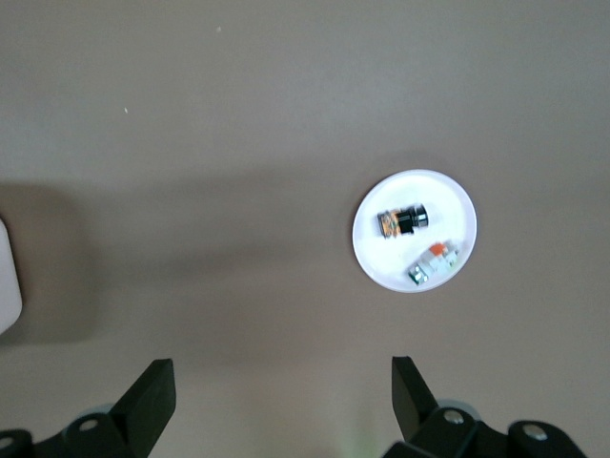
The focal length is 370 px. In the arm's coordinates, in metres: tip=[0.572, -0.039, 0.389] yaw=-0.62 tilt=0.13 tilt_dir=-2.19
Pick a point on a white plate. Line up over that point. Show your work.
White plate: at (386, 258)
Going straight down, the gripper lands at: (296, 207)
Gap right in the picture ≈ 0.136 m
Gap up in the picture ≈ -0.080 m
Picture right, in the arm's axes = (cos(yaw), sin(yaw)) = (cos(-0.62), sin(-0.62)) = (0.814, -0.581)
Picture up, in the arm's axes = (-sin(yaw), cos(yaw)) = (0.581, 0.814)
Move = gap right × picture right + gap up × picture up = 0.136 × (0.814, -0.581) + (-0.080) × (0.581, 0.814) = (0.064, -0.144) m
Target = tip + move = (0.572, -0.039) + (0.064, -0.144) = (0.636, -0.183) m
Distance to move = √(0.064² + (-0.144)²) = 0.158 m
Lined up to begin with (within 0.02 m)? 0.158 ≥ 0.02, so no
